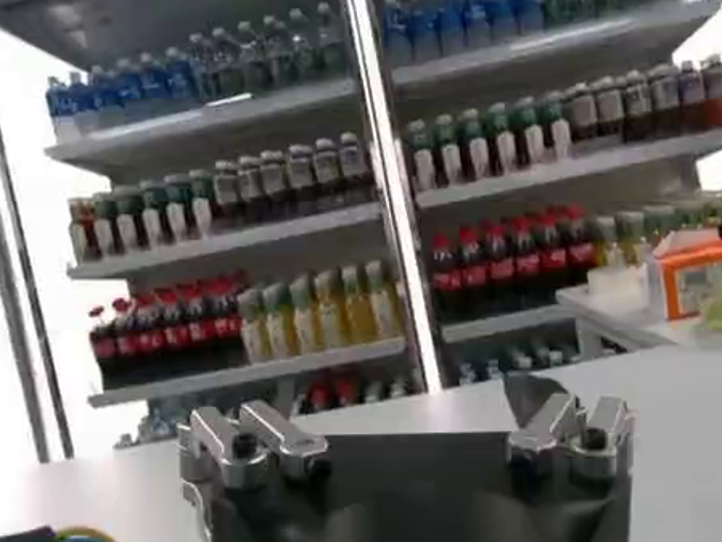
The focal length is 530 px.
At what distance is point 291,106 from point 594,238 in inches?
34.93

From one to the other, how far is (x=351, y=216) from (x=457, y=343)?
0.48 m

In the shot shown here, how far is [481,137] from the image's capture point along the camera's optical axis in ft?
4.63

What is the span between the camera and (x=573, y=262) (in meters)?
1.36

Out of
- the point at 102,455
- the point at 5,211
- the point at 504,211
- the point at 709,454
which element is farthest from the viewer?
the point at 5,211

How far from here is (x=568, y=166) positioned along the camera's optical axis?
1350 mm

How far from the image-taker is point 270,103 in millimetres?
1467

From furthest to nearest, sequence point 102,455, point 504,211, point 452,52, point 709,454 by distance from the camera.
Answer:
point 504,211, point 452,52, point 102,455, point 709,454

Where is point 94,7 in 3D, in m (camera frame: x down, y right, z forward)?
(-0.733, -0.741, 1.515)

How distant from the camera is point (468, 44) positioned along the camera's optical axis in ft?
4.78

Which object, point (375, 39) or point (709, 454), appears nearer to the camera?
point (709, 454)

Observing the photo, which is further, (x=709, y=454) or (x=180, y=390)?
(x=180, y=390)

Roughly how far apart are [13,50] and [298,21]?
138.0 cm

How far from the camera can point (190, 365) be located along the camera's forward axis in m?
1.49

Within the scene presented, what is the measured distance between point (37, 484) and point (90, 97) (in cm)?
126.1

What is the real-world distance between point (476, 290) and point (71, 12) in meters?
1.36

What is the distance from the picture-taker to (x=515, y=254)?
1383mm

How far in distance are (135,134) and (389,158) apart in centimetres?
72.7

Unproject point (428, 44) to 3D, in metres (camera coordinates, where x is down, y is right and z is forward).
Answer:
(-0.622, 0.187, 1.455)

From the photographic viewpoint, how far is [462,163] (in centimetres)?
143.9

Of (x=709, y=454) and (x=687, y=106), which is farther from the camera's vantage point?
(x=687, y=106)

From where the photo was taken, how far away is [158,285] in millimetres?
1825

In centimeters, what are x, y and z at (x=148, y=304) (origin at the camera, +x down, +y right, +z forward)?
(9.7, -60.5, 155.3)
